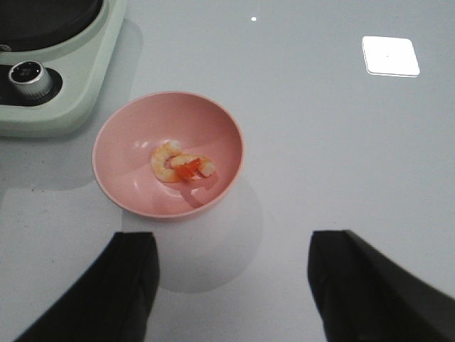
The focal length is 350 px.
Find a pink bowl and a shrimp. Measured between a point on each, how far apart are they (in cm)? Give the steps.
Pink bowl: at (187, 117), depth ≈ 35.8 cm
Shrimp: at (171, 149), depth ≈ 35.6 cm
Gap in the image plane ≈ 3.6 cm
Depth gap = 35.8 − 35.6 = 0.2 cm
Total distance = √(gap in the image plane² + depth gap²) = √(3.6² + 0.2²) = 3.6 cm
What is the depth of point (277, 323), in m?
0.295
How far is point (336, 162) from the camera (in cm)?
37.9
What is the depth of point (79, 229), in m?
0.334
